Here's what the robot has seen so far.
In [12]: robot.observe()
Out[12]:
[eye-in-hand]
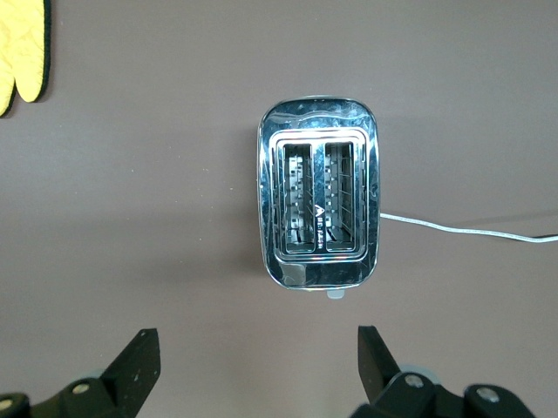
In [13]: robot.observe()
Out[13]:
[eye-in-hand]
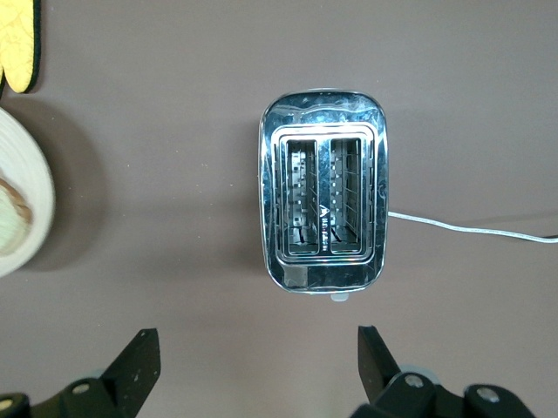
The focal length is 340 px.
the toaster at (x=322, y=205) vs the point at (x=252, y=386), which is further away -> The farther one is the point at (x=252, y=386).
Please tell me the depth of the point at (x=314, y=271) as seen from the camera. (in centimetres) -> Close to 41.4 cm.
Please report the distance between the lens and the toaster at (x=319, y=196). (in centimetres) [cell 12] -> That's 42.8 cm.
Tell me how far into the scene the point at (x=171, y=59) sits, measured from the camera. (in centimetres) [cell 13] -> It's about 55.3 cm away.
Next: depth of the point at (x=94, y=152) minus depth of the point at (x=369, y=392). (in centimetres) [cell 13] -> The point at (x=94, y=152) is farther by 44.6 cm.
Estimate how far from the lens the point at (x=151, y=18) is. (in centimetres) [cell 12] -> I'd estimate 57.2 cm.
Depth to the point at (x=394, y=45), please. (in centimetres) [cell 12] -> I'd say 57.0 cm.
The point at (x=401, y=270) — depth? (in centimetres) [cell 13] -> The camera is 59.8 cm from the point at (x=401, y=270).
